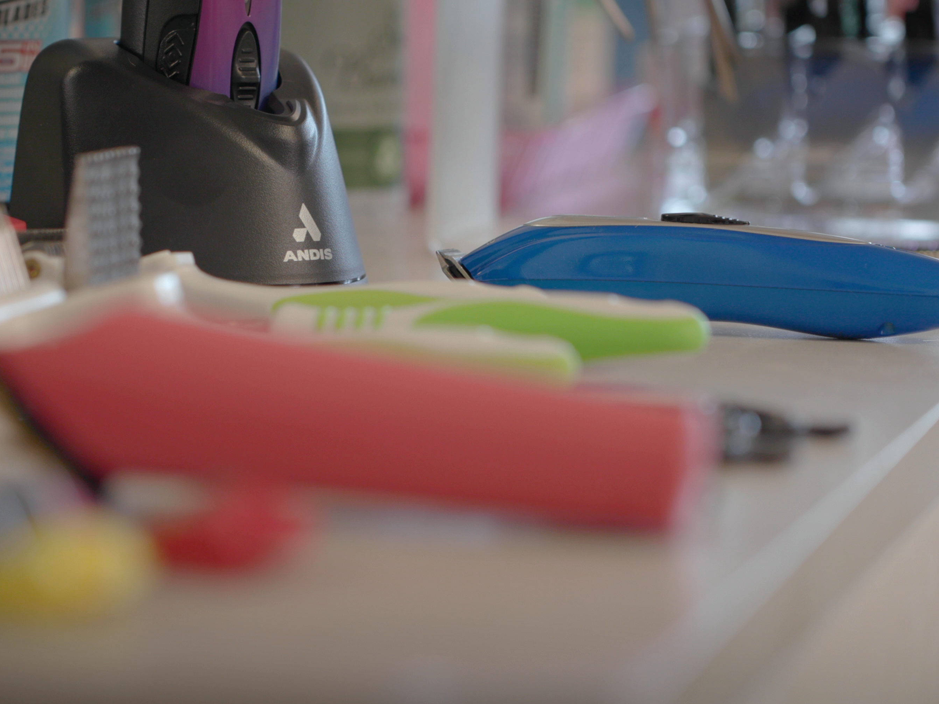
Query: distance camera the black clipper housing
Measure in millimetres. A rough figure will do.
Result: ~588 mm
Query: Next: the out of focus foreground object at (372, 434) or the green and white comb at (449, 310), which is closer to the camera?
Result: The out of focus foreground object
